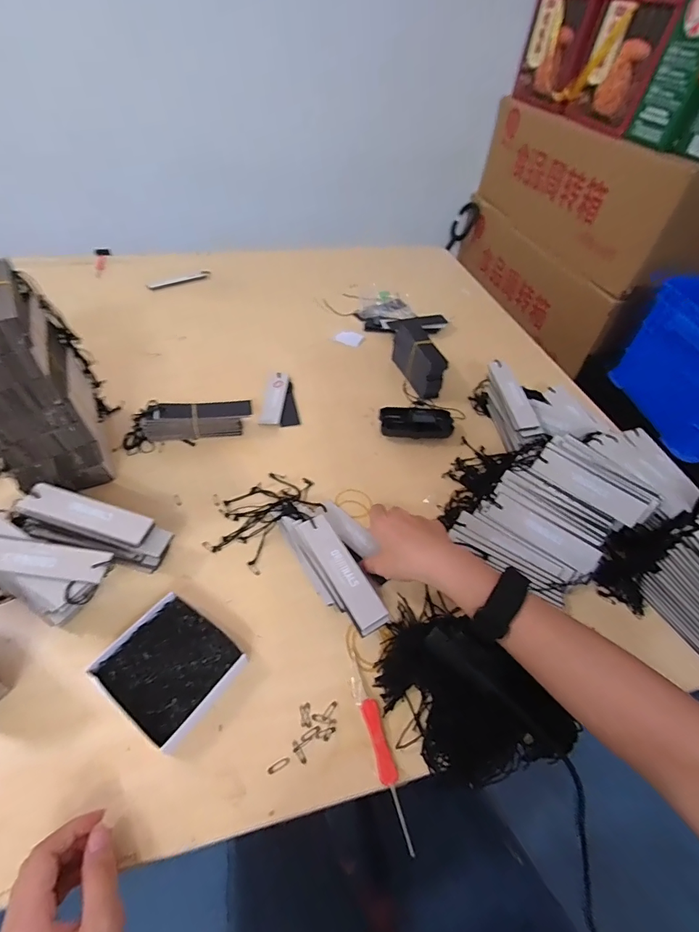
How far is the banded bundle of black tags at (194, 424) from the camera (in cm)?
59.9
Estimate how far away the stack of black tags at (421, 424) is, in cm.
64.1
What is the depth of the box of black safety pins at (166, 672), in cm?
39.7
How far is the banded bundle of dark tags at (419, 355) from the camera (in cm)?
72.0
